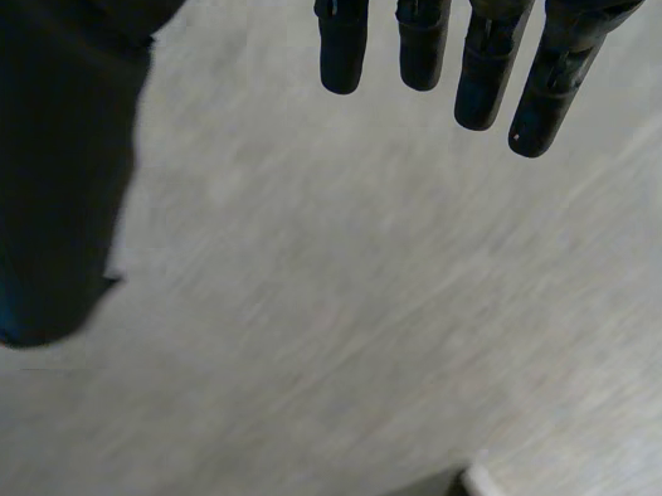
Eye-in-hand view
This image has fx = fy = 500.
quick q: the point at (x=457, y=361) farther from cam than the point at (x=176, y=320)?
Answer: Yes
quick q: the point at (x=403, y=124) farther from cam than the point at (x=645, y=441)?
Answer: No
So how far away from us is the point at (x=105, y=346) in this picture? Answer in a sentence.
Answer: I'd say 69.6 cm.
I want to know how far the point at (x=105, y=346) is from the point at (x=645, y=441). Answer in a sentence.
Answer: I'd say 117.6 cm.
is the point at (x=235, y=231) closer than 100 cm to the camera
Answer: Yes
